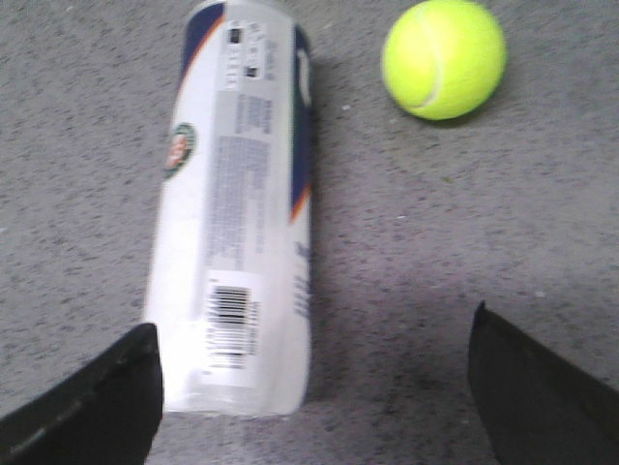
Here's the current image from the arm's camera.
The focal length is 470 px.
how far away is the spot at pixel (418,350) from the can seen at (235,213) 0.113 m.
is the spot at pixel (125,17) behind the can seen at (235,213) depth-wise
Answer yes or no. Yes.
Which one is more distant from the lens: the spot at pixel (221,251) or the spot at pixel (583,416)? The spot at pixel (221,251).
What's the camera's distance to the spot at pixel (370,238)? 0.259 m.
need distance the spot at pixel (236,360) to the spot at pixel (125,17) 0.285 m.
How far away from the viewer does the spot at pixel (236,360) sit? 0.173 m.
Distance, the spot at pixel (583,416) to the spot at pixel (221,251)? 0.140 m.
